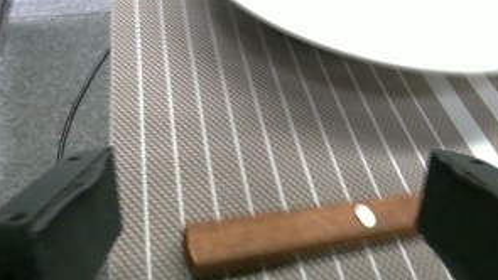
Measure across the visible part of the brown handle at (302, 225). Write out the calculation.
Real size ≈ 1.4 cm
Opposite edges: (300, 210), (306, 251)
Size in pixels = √((306 - 300)² + (251 - 210)²) = 41 px
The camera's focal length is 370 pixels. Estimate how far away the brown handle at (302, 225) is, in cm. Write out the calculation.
Depth = focal length × real size / size in pixels = 370 × 1.4 / 41 = 12.6 cm
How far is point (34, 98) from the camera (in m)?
1.015
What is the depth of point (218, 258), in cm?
11.7
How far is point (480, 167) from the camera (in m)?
0.084
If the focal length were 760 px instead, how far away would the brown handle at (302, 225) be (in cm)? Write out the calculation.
Depth = focal length × real size / size in pixels = 760 × 1.4 / 41 = 26.0 cm
